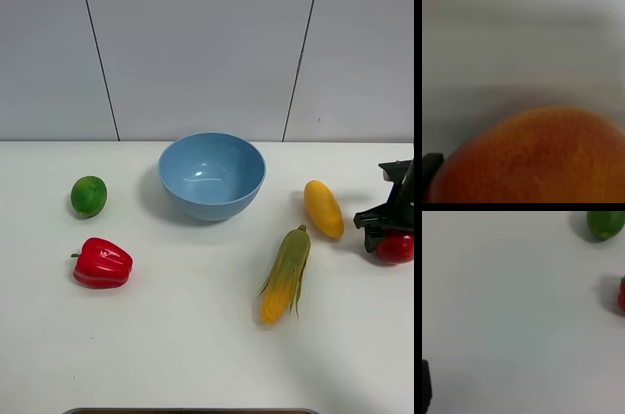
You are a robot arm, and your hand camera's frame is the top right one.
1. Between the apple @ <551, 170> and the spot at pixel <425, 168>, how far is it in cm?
4.5 cm or so.
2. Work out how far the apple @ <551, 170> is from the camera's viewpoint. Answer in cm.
It's about 7.5 cm away.
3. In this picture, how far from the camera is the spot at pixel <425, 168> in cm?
9.6 cm.
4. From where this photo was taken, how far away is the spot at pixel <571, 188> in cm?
Its depth is about 7.2 cm.
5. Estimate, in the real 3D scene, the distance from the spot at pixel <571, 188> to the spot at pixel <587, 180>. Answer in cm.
approx 0.5 cm
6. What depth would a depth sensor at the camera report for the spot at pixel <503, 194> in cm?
It's roughly 7.3 cm from the lens.
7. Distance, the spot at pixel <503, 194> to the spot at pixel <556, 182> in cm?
Approximately 1.4 cm.
